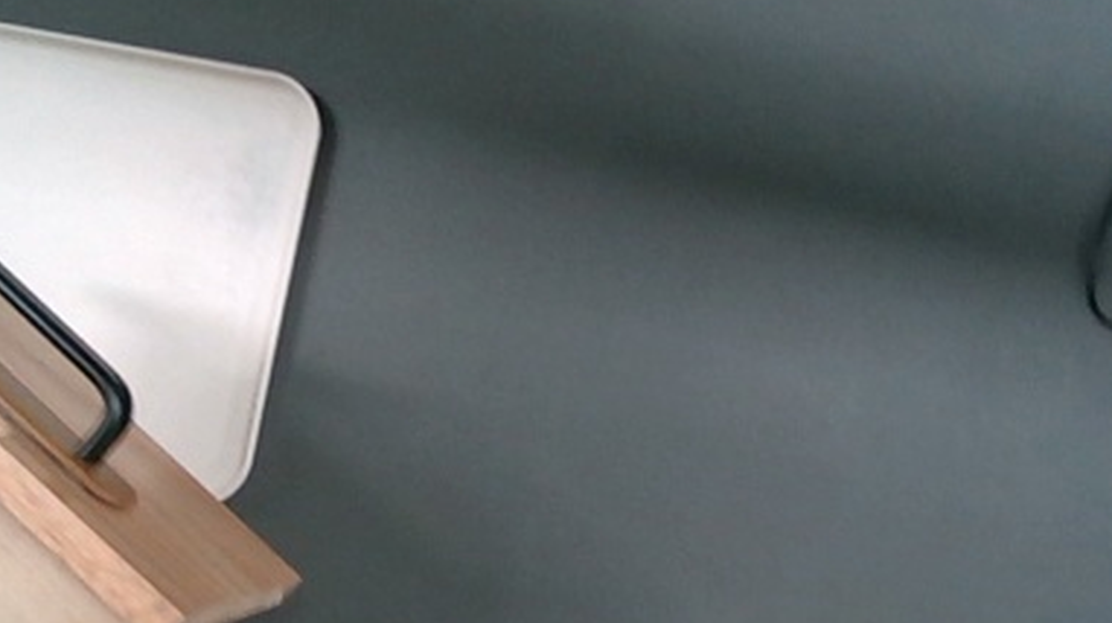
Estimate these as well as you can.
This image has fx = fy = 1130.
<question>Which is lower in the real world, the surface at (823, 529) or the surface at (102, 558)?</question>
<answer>surface at (823, 529)</answer>
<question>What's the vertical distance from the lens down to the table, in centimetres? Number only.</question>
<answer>67.6</answer>
